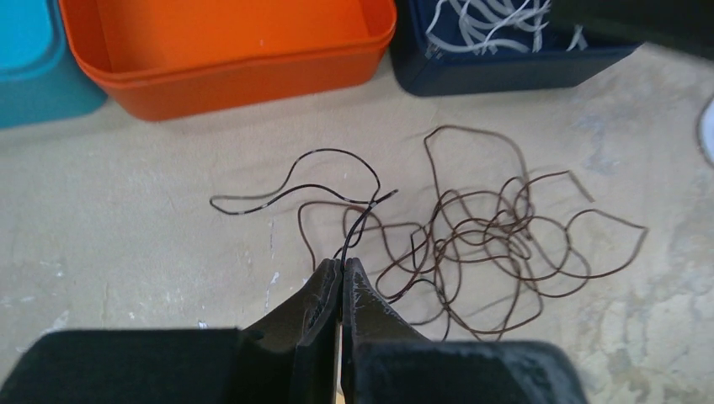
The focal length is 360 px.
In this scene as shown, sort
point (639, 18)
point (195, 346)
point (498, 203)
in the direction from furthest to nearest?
1. point (498, 203)
2. point (639, 18)
3. point (195, 346)

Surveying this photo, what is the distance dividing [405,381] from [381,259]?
234mm

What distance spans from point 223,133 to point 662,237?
0.38 m

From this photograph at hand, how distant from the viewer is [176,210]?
0.781 feet

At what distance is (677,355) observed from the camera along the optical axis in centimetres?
30.5

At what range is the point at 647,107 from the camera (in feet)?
1.10

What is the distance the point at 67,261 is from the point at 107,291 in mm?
30

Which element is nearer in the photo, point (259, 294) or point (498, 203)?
point (259, 294)

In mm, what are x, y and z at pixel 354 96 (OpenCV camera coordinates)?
(-6, -83, 276)

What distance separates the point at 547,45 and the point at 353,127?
0.636 ft

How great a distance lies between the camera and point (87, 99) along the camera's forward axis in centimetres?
22.3

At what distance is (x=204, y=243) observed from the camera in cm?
23.9

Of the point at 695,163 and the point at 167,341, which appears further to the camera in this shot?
the point at 695,163

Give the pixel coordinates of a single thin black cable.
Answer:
[370, 206]

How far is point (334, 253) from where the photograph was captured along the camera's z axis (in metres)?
0.26

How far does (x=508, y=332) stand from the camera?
275mm

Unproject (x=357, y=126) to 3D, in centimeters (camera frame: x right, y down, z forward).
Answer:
(-0.4, -5.9, 27.3)

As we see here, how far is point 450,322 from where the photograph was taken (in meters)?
0.27
